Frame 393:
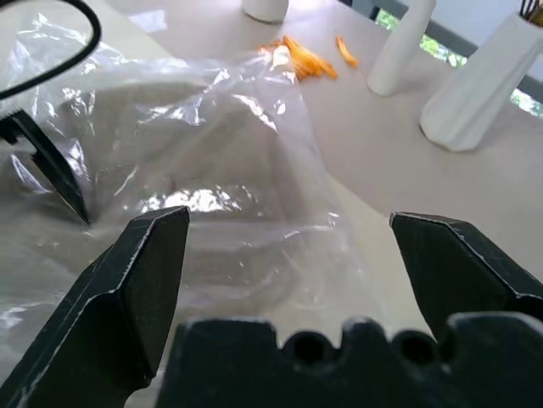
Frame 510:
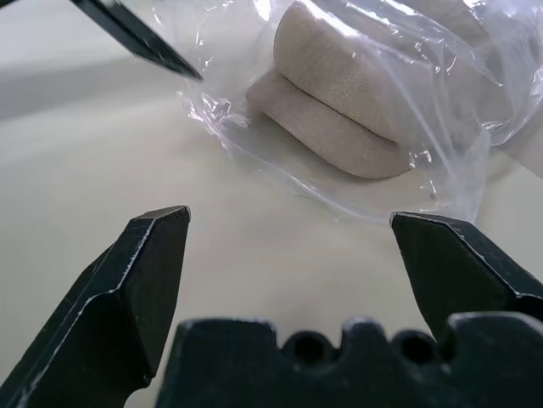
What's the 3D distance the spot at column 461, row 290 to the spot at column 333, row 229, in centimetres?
10.6 centimeters.
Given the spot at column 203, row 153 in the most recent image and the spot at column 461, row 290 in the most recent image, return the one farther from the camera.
The spot at column 203, row 153 in the most recent image.
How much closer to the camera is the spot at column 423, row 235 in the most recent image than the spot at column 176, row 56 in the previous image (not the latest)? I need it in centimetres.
25.7 centimeters.
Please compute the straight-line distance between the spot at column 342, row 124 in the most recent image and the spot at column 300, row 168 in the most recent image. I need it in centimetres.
3.9 centimeters.
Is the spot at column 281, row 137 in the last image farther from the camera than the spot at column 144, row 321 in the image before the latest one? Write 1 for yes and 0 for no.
1
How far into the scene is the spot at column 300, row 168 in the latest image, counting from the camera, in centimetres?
20.3 centimeters.
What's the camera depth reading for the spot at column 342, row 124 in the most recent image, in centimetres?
20.8 centimeters.
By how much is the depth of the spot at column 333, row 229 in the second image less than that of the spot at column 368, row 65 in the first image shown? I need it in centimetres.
25.4 centimeters.
